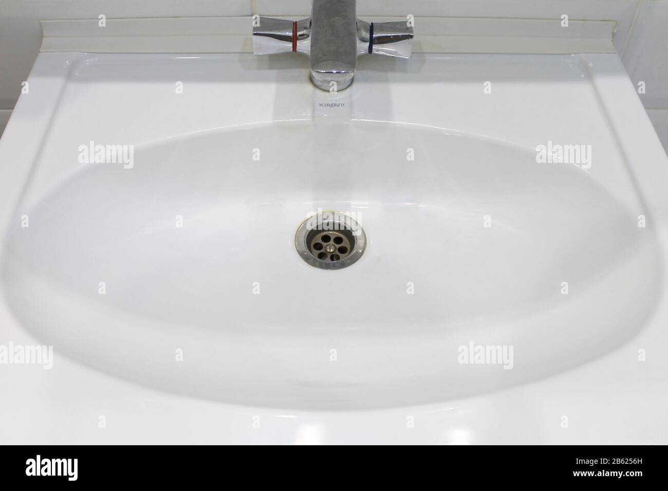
grip width for the metal drain strainer near (330, 240):
59 mm.
the faucet base near (331, 78) estimated length:
40 mm.
estimated depth of the faucet base near (331, 78):
773 mm.
